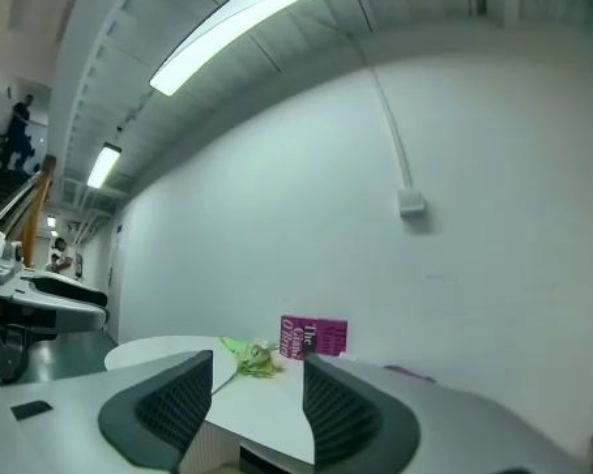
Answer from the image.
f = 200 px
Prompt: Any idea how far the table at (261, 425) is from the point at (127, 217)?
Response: 128.8 in

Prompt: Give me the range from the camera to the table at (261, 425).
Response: 10.9 in

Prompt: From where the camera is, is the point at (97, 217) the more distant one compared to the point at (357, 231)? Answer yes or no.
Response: yes

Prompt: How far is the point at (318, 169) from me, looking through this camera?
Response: 36.9 in

